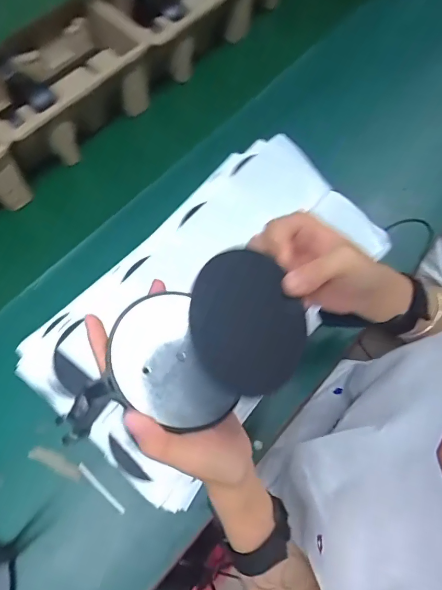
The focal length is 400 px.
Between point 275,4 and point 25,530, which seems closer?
point 25,530

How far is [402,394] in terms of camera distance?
32.7cm

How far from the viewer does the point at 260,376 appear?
252mm

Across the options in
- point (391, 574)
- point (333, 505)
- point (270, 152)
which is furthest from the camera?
point (270, 152)

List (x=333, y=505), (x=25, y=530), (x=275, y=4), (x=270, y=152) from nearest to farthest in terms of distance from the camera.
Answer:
1. (x=333, y=505)
2. (x=25, y=530)
3. (x=270, y=152)
4. (x=275, y=4)

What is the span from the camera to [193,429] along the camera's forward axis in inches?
10.25

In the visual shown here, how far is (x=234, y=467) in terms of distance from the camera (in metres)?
0.27

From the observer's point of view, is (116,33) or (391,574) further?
(116,33)

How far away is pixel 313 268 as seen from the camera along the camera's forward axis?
0.941 ft

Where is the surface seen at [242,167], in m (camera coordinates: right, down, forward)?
(0.028, -0.169, 0.538)

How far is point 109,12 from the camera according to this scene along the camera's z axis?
0.55 metres

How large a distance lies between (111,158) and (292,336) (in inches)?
21.42

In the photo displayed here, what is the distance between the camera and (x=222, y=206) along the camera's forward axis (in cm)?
54.3

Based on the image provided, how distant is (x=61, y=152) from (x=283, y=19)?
0.52 metres

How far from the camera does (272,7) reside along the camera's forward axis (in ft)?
2.38

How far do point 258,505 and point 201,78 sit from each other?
0.66 meters

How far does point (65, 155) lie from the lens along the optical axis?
1.880ft

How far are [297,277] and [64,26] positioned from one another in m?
0.50

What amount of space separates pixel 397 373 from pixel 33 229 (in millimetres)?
579

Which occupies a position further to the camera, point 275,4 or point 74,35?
point 275,4

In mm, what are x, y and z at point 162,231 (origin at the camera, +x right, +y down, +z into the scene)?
(-75, -80, 517)

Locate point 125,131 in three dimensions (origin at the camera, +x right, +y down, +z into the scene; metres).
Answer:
(-0.156, -0.269, 0.664)
